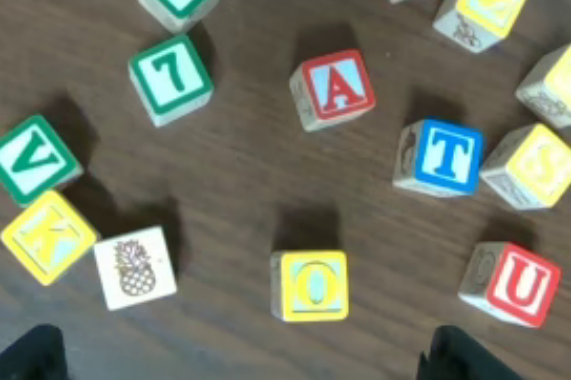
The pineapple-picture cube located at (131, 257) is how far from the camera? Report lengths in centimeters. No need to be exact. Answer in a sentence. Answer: The z-distance from the camera to the pineapple-picture cube located at (131, 257) is 29 cm.
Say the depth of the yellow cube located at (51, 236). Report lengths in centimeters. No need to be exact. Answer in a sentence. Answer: The yellow cube located at (51, 236) is at a depth of 29 cm.
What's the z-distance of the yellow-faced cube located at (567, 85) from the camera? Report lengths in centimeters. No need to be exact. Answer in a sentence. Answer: The distance between the lens and the yellow-faced cube located at (567, 85) is 33 cm.
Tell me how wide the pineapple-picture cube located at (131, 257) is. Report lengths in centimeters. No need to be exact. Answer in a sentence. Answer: The pineapple-picture cube located at (131, 257) has a width of 3 cm.
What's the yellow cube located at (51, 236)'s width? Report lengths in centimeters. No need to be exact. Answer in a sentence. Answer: In reality, the yellow cube located at (51, 236) is 3 cm wide.
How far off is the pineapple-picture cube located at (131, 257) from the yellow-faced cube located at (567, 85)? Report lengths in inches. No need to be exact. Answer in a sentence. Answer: The vector from the yellow-faced cube located at (567, 85) to the pineapple-picture cube located at (131, 257) has a length of 9 in.
